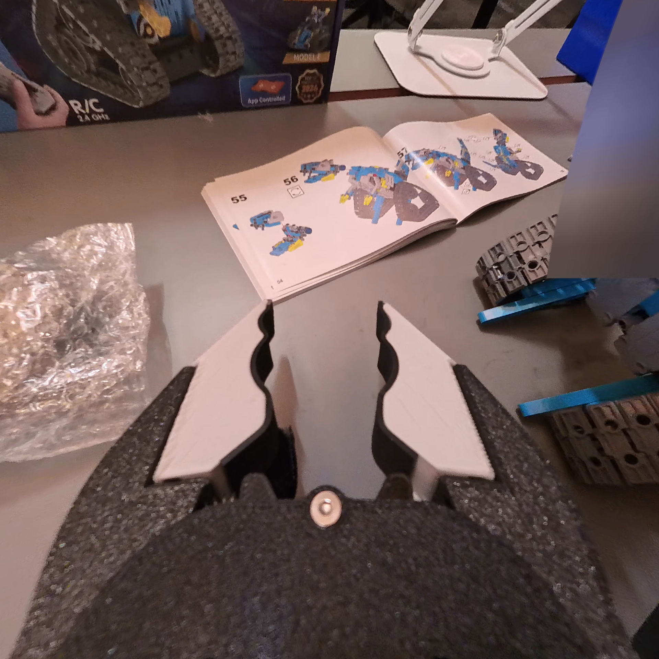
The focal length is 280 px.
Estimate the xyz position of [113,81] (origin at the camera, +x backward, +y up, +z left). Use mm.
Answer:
(-230, 206, 179)

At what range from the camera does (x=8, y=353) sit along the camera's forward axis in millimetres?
118

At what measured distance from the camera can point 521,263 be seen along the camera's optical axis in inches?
7.21

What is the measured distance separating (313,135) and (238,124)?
0.08m

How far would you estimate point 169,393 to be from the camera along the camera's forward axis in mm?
80

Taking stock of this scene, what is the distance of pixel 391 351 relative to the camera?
0.329 feet

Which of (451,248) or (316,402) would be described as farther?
(451,248)

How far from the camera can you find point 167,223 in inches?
8.42

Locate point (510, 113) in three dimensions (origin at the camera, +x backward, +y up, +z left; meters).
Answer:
(-0.357, 0.279, -0.234)

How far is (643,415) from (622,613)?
4.09 inches

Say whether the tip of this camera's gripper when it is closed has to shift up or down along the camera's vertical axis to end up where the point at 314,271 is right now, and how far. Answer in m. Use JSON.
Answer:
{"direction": "up", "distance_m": 0.029}

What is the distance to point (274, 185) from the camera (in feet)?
0.78

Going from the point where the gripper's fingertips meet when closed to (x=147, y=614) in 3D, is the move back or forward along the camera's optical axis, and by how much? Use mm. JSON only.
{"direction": "back", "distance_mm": 113}

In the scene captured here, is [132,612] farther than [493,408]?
No

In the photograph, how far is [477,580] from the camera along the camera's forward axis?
0.04 metres

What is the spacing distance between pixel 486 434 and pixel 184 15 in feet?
1.11

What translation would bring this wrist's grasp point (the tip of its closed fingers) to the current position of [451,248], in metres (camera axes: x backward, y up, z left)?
(-0.087, 0.056, -0.106)

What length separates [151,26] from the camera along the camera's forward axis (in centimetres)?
21.0

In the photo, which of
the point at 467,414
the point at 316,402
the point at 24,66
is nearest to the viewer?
the point at 467,414

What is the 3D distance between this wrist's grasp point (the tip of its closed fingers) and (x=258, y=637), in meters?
0.13

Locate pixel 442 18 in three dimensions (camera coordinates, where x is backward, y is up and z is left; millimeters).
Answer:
(-2188, 2463, -892)

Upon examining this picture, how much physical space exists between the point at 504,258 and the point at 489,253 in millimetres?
12

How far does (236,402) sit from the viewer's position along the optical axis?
0.256ft

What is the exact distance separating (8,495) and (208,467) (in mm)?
153

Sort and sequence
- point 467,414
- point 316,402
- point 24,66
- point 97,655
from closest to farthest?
1. point 97,655
2. point 467,414
3. point 316,402
4. point 24,66

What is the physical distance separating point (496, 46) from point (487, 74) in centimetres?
7.0

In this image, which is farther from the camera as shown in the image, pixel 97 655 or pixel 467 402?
pixel 467 402
